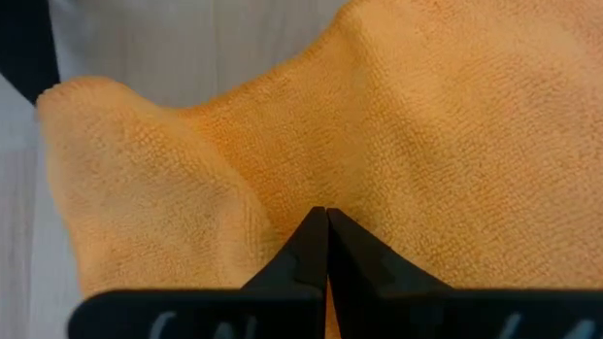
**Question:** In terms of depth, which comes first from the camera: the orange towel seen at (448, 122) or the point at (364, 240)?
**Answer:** point at (364, 240)

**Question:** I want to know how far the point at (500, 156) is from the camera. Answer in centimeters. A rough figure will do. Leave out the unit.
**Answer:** 11

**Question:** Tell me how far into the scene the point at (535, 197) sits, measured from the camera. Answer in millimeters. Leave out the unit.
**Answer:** 104

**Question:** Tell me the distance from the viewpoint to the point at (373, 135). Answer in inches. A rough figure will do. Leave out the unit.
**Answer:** 4

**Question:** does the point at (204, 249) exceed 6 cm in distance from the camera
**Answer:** Yes.

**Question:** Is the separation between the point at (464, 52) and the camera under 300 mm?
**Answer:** Yes.

